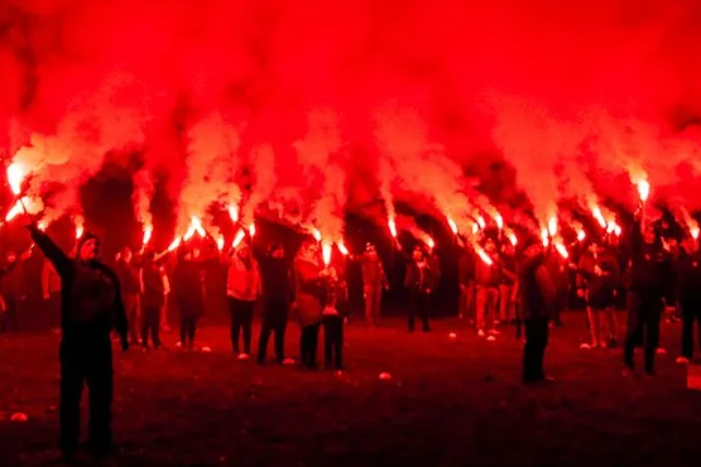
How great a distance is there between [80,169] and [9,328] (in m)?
9.00

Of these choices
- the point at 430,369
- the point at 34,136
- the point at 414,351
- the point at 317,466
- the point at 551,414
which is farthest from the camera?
the point at 34,136

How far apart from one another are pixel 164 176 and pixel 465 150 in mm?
11827

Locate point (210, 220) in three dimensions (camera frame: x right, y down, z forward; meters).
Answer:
(-4.93, -0.46, 29.98)

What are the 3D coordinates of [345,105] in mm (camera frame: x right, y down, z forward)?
(-183, -4635, 30783)

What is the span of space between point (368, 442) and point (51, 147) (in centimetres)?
2062

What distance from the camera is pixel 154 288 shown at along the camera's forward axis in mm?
17525

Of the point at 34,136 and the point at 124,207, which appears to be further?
the point at 124,207

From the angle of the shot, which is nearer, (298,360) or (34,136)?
(298,360)

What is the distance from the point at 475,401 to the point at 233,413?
3.01m

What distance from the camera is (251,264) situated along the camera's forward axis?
16.2 m

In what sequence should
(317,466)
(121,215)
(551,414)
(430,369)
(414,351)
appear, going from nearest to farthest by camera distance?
(317,466)
(551,414)
(430,369)
(414,351)
(121,215)

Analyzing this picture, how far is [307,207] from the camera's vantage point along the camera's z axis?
31.9 metres

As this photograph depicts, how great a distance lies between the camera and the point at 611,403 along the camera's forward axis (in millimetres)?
10782

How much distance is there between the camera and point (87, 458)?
787 cm

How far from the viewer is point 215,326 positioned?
81.7ft

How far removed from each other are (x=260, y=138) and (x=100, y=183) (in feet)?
20.7

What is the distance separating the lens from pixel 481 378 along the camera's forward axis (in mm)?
13032

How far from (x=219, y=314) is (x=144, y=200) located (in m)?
5.57

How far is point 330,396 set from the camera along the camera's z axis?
11388mm

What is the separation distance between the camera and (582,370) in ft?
45.4

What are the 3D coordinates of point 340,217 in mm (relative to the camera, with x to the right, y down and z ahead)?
(-381, -588, 31406)

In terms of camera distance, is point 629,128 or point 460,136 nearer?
point 629,128
